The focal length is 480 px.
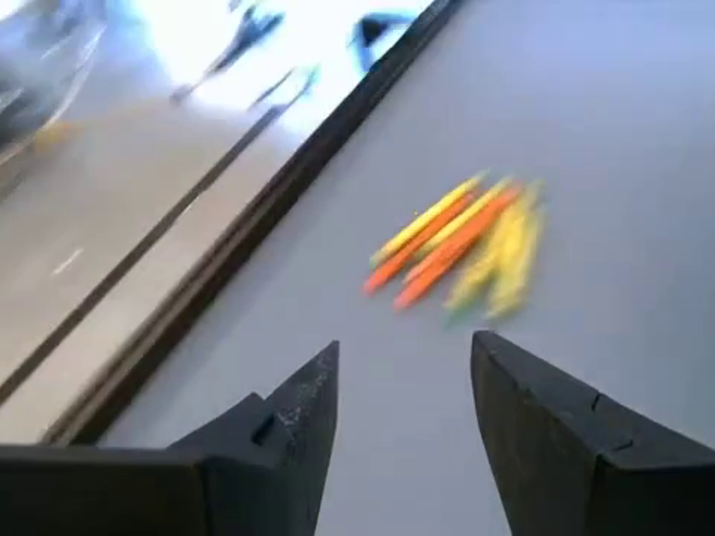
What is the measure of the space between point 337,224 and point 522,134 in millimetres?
160

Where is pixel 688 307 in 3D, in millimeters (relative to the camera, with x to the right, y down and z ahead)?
(172, 21, 251)

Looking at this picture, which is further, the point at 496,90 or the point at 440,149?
the point at 496,90

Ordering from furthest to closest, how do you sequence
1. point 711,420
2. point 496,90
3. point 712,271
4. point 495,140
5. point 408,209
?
1. point 496,90
2. point 495,140
3. point 408,209
4. point 712,271
5. point 711,420

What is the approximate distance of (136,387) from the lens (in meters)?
0.284

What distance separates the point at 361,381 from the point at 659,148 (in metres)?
0.261

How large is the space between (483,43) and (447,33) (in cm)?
4.9

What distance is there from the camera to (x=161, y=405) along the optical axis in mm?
275

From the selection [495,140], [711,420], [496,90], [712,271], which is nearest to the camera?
[711,420]

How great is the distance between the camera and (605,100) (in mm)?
379

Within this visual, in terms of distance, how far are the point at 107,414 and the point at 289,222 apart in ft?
0.571

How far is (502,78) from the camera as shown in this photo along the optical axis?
16.96 inches

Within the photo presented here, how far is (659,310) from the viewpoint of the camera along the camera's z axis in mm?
254

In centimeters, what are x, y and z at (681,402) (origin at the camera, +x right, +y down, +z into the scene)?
(14.9, 6.2, 22.1)

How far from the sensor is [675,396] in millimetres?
223

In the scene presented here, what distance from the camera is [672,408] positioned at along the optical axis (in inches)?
8.66

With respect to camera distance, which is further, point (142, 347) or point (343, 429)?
point (142, 347)

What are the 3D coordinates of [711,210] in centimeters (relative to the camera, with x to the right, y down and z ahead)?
(21.2, -3.4, 28.9)

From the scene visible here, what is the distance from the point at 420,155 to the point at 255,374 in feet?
0.697

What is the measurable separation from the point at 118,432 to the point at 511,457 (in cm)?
25.5

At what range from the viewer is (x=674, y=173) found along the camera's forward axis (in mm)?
315

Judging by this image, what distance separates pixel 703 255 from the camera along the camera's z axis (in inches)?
10.64
